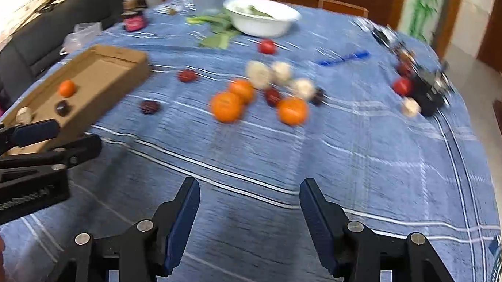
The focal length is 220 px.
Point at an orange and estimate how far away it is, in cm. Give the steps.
Location: (226, 106)
Edge pixels: (210, 107), (243, 107)
Apparent size = 243 - 210 = 33 px
Physical size ≈ 3.7 cm
Depth = focal length · physical size / apparent size = 220 · 3.7 / 33 = 24.7 cm
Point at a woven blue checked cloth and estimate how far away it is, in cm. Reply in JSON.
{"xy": [251, 281], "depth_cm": 13.9}
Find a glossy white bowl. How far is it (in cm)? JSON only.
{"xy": [256, 26], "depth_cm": 39.3}
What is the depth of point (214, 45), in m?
0.398
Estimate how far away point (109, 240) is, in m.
0.065
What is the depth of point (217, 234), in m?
0.168
